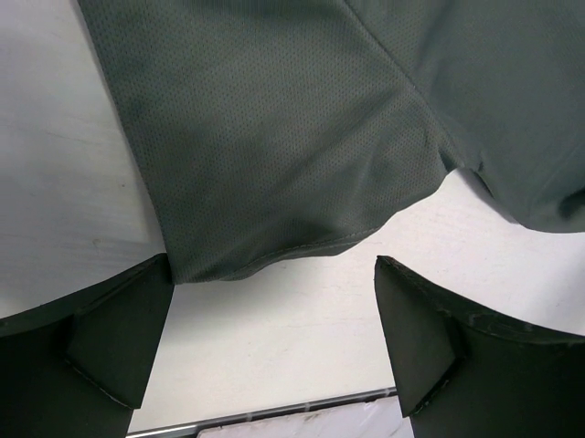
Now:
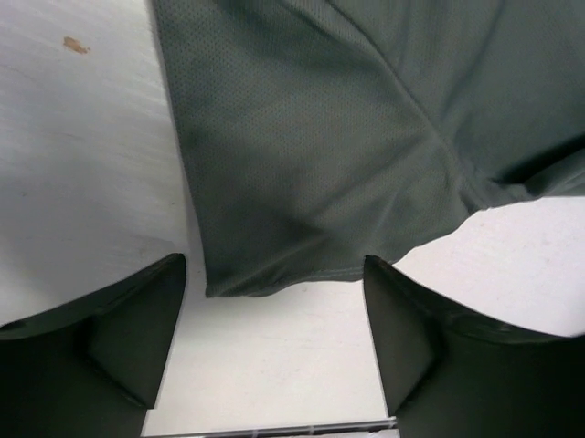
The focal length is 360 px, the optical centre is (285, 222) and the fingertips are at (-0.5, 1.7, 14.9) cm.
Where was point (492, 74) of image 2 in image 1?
[467, 14]
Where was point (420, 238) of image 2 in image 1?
[402, 202]
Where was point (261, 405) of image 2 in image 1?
[252, 388]
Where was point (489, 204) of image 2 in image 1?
[468, 161]
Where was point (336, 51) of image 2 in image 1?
out of view
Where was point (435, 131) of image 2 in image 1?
[410, 84]
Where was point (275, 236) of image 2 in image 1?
[241, 213]
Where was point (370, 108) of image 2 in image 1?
[335, 60]
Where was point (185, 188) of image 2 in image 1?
[133, 168]
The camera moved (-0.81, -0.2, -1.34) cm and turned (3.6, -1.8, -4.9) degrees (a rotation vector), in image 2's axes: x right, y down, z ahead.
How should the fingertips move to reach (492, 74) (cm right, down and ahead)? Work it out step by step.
Same point in image 1: (467, 14)
Lens distortion: small
Without the rotation = (467, 14) rotated by (-3.6, 1.8, 4.9) degrees = (491, 56)
Parallax in y = 56 − 74 = -18 px
Pixels from centre = 56 − 222 = -166 px
Depth = (focal length × move down − pixels from centre × move ahead) / parallax = (360 × (-0.2) − (-166) × (-1.34)) / (-18) = (-72 − 222.44) / (-18) = -294.44 / (-18) = 16.4 cm
Right of the camera ≈ 9.6 cm
Down from the camera ≈ -6.8 cm
From the fingertips = (right, down, depth) − fingertips = (9.6, -6.8, 16.4) − (-0.5, 1.7, 14.9) = (10.1, -8.5, 1.5) cm
Between the fingers? no
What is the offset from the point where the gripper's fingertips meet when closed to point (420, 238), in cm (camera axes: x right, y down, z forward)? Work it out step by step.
Same point in image 1: (402, 202)
Lens distortion: small
Without the rotation = (402, 202) rotated by (-3.6, 1.8, 4.9) degrees = (415, 235)
Parallax in x = 415 − 420 = -5 px, too small to triangulate
Depth ≈ 20.6 cm
Right of the camera = (x − centre x) × depth / focal length = (420 − 285) × 20.6 / 360 = 7.7 cm
Down from the camera = (y − centre y) × depth / focal length = (238 − 222) × 20.6 / 360 = 0.9 cm
From the fingertips = (right, down, depth) − fingertips = (7.7, 0.9, 20.6) − (-0.5, 1.7, 14.9) = (8.2, -0.8, 5.7) cm
Between the fingers? no
